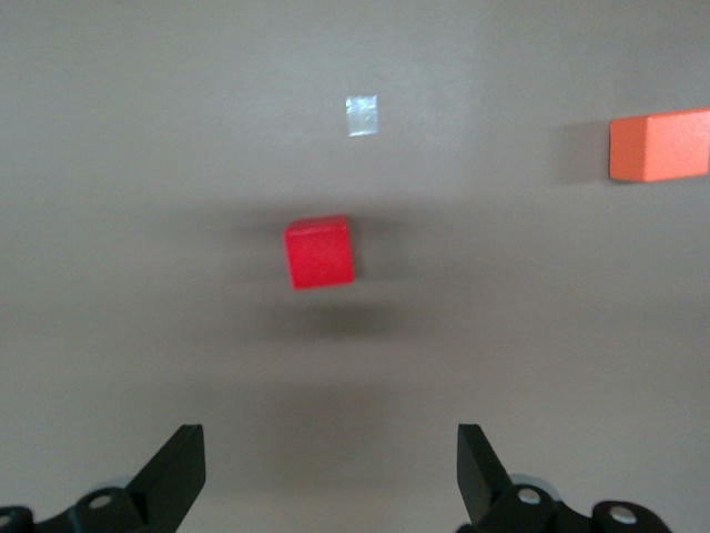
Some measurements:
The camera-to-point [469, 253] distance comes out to 38.3 centimeters.
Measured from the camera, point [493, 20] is 33.3 centimeters away.
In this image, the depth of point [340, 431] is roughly 42.9 centimeters.
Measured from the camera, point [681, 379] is 42.2 centimeters away.
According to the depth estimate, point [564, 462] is 44.5 centimeters from the camera.
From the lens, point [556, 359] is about 41.3 centimeters away.
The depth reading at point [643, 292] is 39.7 centimeters.
